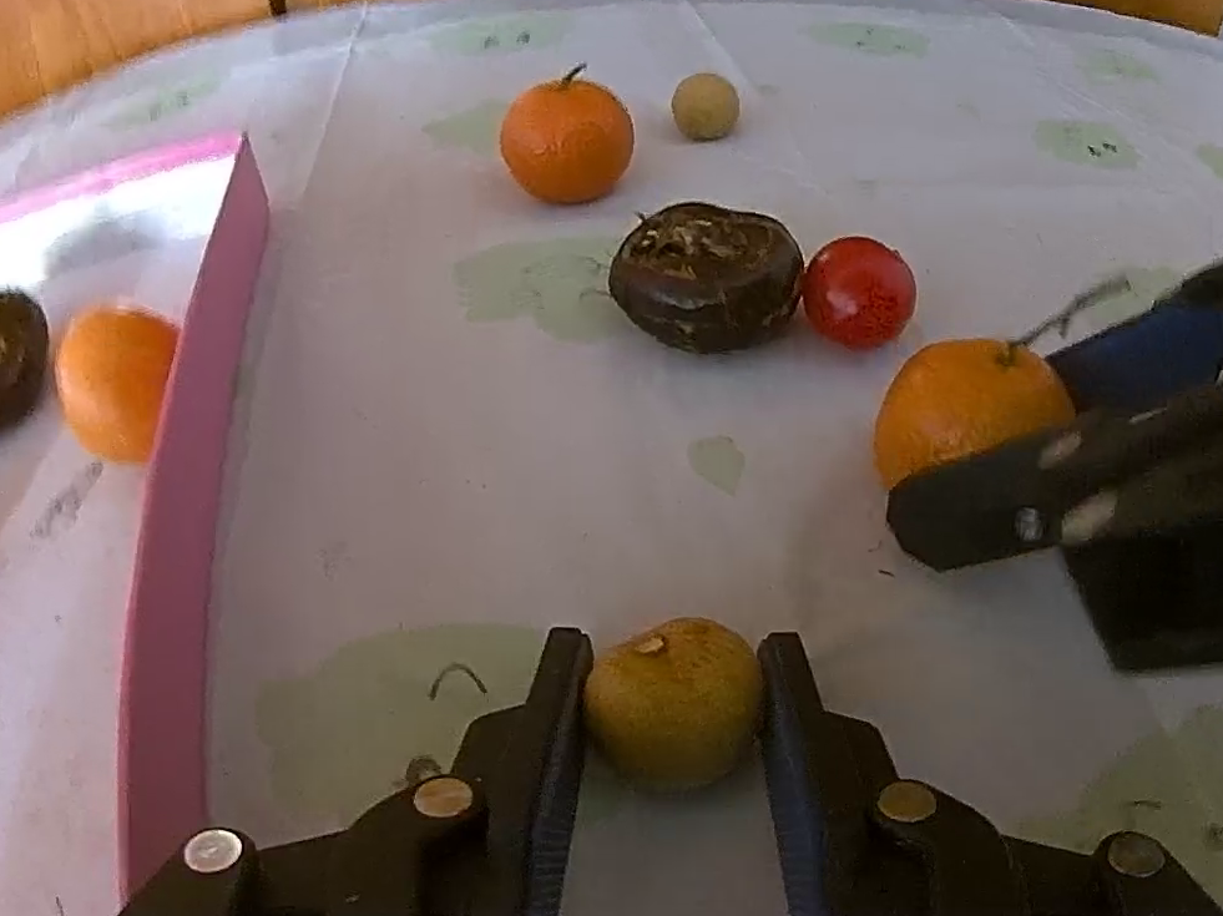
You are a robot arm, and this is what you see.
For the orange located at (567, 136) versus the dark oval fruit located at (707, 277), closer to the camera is the dark oval fruit.
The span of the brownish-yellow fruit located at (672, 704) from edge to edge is 2.5 cm.
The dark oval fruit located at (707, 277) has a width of 4.4 cm.
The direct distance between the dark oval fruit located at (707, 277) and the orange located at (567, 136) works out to 7.2 cm.
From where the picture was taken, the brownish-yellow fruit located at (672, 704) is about 9.8 cm away.
